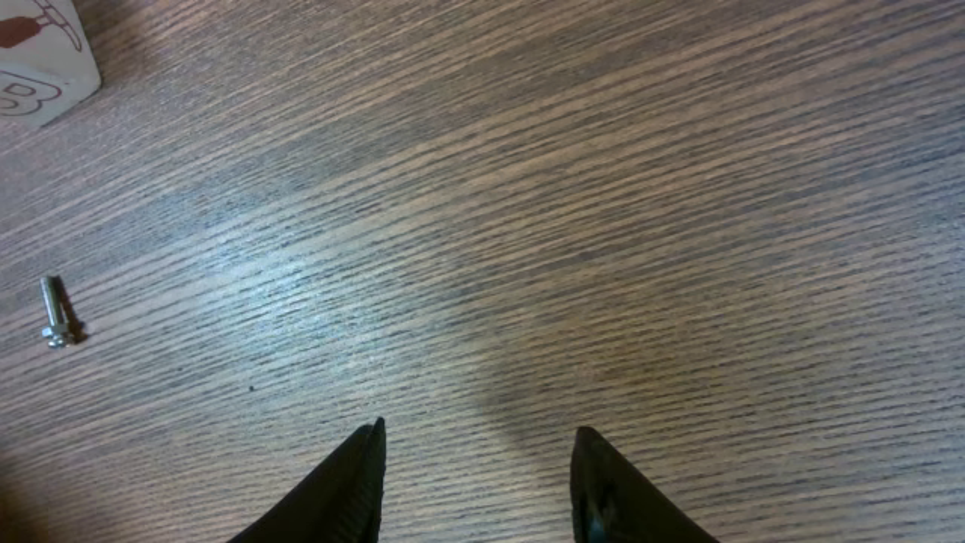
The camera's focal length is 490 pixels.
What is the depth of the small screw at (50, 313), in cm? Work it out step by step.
True size ~ 2.1 cm
Edge pixels: (40, 283), (61, 347)
Size in pixels = sqrt((61 - 40)**2 + (347 - 283)**2) = 67 px
Distance from the camera = focal length * true size / size in pixels = 490 * 2.1 / 67 = 15.4 cm
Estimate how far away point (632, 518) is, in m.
0.061
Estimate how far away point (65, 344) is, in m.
0.151
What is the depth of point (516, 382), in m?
0.119
